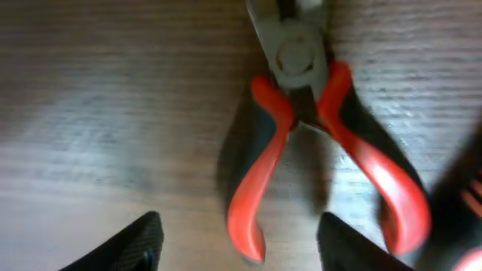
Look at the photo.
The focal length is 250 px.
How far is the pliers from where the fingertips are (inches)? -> 2.5 in.
